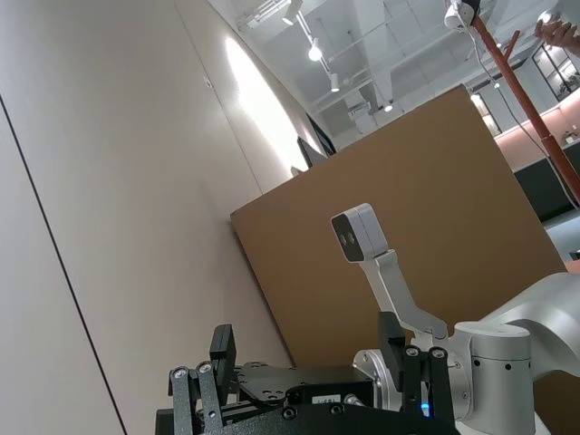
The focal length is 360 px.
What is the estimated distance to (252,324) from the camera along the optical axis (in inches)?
35.71

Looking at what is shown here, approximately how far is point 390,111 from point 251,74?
338.3 centimetres

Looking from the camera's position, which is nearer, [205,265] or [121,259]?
[121,259]

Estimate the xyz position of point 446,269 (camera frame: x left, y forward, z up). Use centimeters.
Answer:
(-35.5, 81.6, -13.2)

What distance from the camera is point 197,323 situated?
0.72m

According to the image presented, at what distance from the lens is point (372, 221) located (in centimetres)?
28.2

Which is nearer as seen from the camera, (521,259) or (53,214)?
(53,214)

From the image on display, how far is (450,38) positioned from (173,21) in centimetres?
449.8

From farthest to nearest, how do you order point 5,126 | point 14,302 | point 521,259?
1. point 521,259
2. point 5,126
3. point 14,302

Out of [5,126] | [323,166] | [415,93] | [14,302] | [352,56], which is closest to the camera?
[14,302]

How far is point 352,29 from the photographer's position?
4.12m

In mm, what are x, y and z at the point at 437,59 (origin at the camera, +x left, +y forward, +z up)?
(-2034, 4946, 2132)

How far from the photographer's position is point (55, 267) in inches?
19.85

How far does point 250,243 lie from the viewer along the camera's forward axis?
1011mm

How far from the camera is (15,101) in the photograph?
56.0 centimetres

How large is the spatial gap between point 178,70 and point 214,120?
0.20 metres

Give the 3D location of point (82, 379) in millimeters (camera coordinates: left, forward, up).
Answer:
(278, 472, -223)

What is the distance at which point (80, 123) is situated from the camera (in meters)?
0.67

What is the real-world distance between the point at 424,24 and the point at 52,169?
5.06 m

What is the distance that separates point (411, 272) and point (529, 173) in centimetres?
177.5

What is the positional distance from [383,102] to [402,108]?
341 millimetres

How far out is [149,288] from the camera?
64.8 centimetres

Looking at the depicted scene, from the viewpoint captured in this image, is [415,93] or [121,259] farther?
[415,93]
